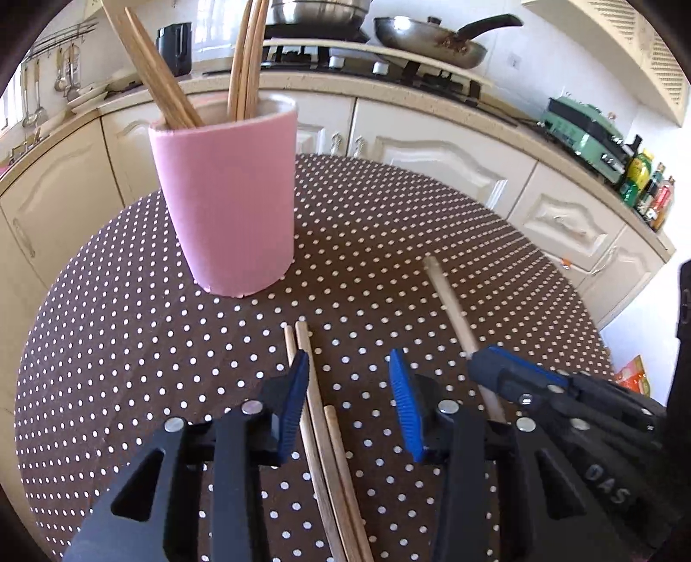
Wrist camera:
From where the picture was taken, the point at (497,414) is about 0.14 m away.
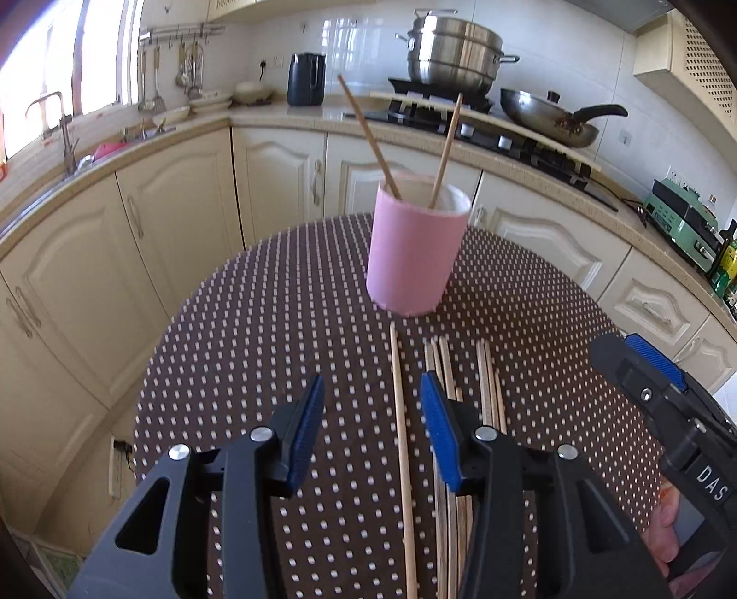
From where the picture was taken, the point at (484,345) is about 0.25 m away.
